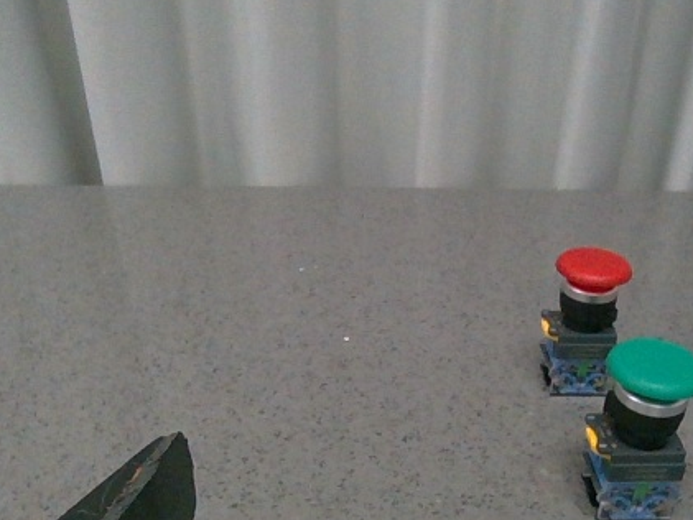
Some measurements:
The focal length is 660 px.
estimated depth of the green-capped button at pixel (657,372) (cm) = 25
distant one of the spot at (631,348), the spot at (315,357) = spot at (315,357)
far object the spot at (598,112) vs the spot at (315,412) = spot at (598,112)
the spot at (86,25) distance from lens (cm) = 62
the spot at (315,32) camera depth (cm) = 64
the spot at (348,135) depth value (cm) = 69
distance the green-capped button at pixel (657,372) to the spot at (315,357) (cm) = 21
